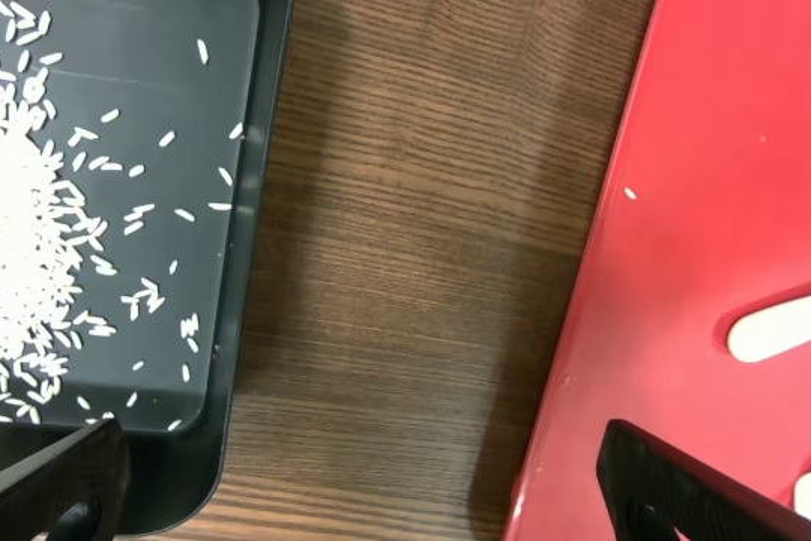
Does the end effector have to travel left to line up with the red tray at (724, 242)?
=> No
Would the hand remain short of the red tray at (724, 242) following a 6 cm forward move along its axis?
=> Yes
